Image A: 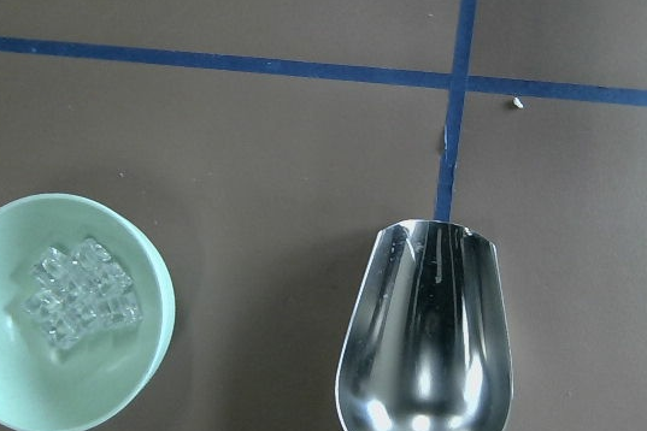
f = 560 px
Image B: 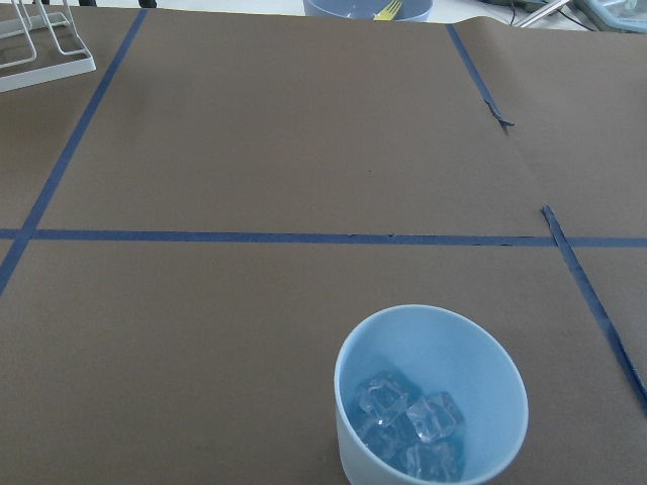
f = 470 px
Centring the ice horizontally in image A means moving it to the right.
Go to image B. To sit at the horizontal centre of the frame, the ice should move left.
